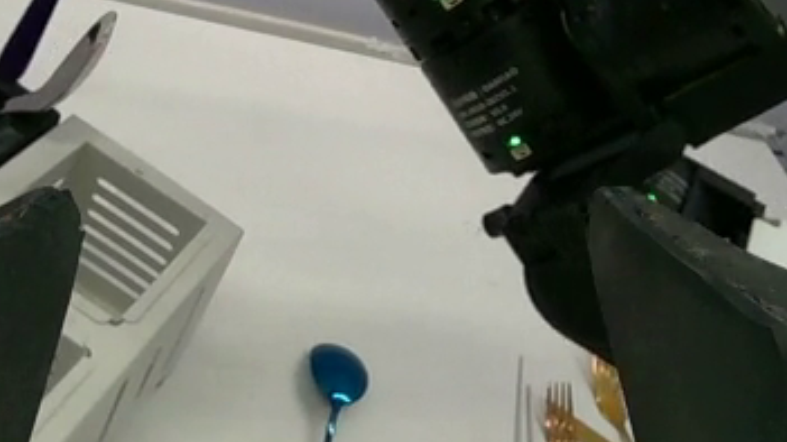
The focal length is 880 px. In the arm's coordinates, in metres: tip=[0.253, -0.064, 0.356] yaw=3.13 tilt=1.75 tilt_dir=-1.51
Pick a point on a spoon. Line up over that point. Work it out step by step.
Spoon: pixel (341, 378)
Where the gripper would land: below the image
Gap right in the image ~ 0.138 m
Gap up in the image ~ 0.206 m
Image right, in the arm's axes = (cos(yaw), sin(yaw)) = (cos(3.13), sin(3.13)) = (-1.000, 0.012)
Image up, in the arm's axes = (-sin(yaw), cos(yaw)) = (-0.012, -1.000)
Move = gap right * image right + gap up * image up = 0.138 * (-1.000, 0.012) + 0.206 * (-0.012, -1.000) = (-0.140, -0.204) m
Target = tip + move = (0.253, -0.064) + (-0.140, -0.204) = (0.113, -0.268) m
Distance to move = sqrt((-0.140)**2 + (-0.204)**2) = 0.247 m
Lined up to begin with (within 0.02 m)? 0.247 >= 0.02, so no
